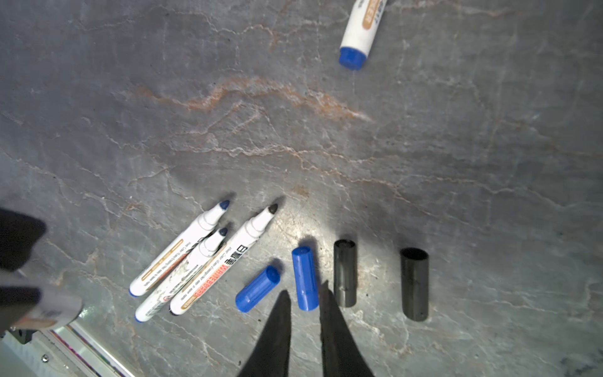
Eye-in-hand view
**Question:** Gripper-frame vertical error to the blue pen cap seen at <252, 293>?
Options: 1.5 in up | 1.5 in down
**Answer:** 1.5 in down

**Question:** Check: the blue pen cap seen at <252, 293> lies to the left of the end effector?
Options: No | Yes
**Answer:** Yes

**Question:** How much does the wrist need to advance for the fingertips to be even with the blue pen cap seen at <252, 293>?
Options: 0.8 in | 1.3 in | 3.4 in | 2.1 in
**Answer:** 1.3 in

